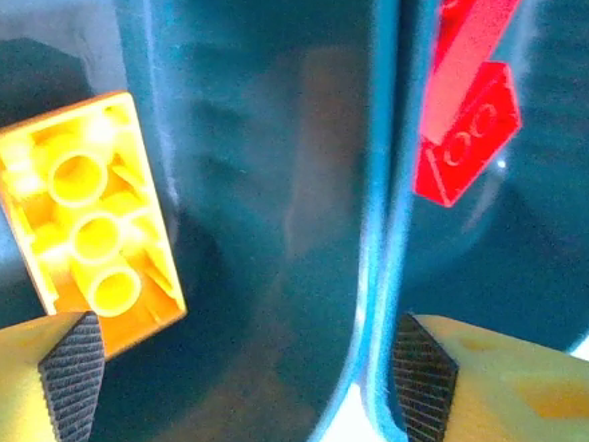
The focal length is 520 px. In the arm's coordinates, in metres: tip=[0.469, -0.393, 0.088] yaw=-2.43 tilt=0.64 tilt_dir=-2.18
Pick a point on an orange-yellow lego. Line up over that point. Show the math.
Orange-yellow lego: pixel (70, 168)
Going straight down, the gripper lands at: (144, 243)
Gap right in the picture ≈ -0.014 m
Gap up in the picture ≈ 0.022 m
Picture right, in the arm's axes = (cos(yaw), sin(yaw)) = (cos(-2.43), sin(-2.43)) = (-0.757, -0.653)
Picture up, in the arm's axes = (-sin(yaw), cos(yaw)) = (0.653, -0.757)
Move = gap right * picture right + gap up * picture up = -0.014 * (-0.757, -0.653) + 0.022 * (0.653, -0.757) = (0.025, -0.008) m
New position = tip + move = (0.469, -0.393) + (0.025, -0.008) = (0.494, -0.401) m
Distance to move = sqrt(0.025^2 + (-0.008)^2) = 0.026 m
Already lined up (within 0.02 m)? 0.026 >= 0.02, so no
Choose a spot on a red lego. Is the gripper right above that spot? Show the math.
Red lego: pixel (486, 125)
Going straight down, the gripper lands at: (144, 243)
Gap right in the picture ≈ 0.138 m
Gap up in the picture ≈ 0.009 m
Picture right, in the arm's axes = (cos(yaw), sin(yaw)) = (cos(-2.43), sin(-2.43)) = (-0.757, -0.653)
Picture up, in the arm's axes = (-sin(yaw), cos(yaw)) = (0.653, -0.757)
Move = gap right * picture right + gap up * picture up = 0.138 * (-0.757, -0.653) + 0.009 * (0.653, -0.757) = (-0.099, -0.097) m
New position = tip + move = (0.469, -0.393) + (-0.099, -0.097) = (0.370, -0.490) m
Distance to move = sqrt((-0.099)^2 + (-0.097)^2) = 0.139 m
Lined up (within 0.02 m)? 0.139 >= 0.02, so no
